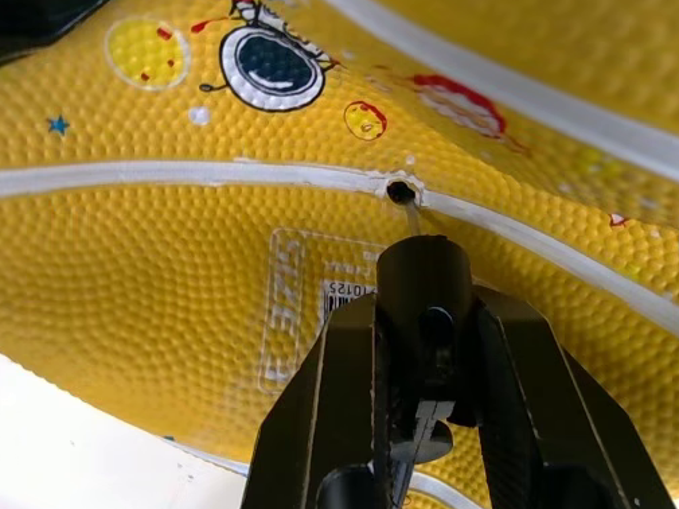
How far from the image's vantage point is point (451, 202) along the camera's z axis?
103 mm

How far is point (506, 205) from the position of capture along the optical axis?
9.9 centimetres

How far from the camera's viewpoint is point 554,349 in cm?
7.2

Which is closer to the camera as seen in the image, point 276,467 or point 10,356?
point 276,467

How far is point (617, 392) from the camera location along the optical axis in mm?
91

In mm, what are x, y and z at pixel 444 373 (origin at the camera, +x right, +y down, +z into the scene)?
(16, 18, 80)

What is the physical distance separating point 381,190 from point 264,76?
3.0 centimetres

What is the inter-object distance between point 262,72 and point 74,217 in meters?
0.045

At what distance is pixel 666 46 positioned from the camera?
0.051 meters

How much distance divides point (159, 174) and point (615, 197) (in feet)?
0.257

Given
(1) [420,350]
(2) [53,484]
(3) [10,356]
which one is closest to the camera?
(1) [420,350]

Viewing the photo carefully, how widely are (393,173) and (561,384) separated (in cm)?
5.3

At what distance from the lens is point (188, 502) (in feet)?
0.557

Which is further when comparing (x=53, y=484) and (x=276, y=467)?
(x=53, y=484)

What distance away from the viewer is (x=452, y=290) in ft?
0.284

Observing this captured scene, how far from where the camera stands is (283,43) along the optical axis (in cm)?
9.5

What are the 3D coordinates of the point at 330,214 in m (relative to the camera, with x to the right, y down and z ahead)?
(-0.002, -0.008, 0.107)
